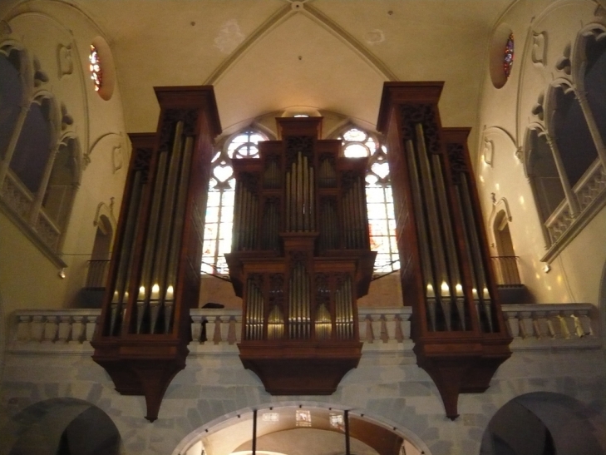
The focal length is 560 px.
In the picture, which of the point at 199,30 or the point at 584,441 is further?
the point at 199,30

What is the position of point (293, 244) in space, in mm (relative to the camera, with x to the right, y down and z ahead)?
(-127, 242, 7738)

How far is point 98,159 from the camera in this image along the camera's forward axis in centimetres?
1303

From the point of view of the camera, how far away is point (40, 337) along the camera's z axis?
7.98 meters

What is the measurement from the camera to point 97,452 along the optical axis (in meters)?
9.72

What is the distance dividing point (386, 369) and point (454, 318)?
3.74ft

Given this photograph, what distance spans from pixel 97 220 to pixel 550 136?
32.3ft

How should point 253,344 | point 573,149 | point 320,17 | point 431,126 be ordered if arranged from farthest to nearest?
point 320,17
point 573,149
point 431,126
point 253,344

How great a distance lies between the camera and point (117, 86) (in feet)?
46.8

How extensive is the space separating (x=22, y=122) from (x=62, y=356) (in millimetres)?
4431

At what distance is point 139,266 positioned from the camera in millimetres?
7823

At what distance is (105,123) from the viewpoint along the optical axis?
1354 centimetres

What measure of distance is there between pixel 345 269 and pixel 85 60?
27.3ft

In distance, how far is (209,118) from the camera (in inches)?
391

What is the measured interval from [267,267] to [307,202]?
166 centimetres

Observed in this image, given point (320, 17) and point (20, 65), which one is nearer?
point (20, 65)

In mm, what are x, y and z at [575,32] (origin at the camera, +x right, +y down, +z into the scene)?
(4651, -3332, 9527)

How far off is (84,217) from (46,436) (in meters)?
5.11

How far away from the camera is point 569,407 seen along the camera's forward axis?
767cm

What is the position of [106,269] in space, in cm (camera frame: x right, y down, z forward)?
(-430, 93, 1222)

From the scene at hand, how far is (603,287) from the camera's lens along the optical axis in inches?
332

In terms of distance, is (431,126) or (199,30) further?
(199,30)

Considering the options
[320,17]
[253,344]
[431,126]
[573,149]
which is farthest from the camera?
[320,17]
